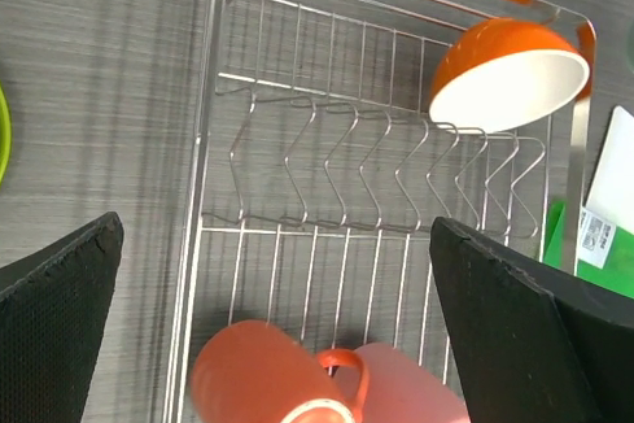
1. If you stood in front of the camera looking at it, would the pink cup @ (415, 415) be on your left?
yes
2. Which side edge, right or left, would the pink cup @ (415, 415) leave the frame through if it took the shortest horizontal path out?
right
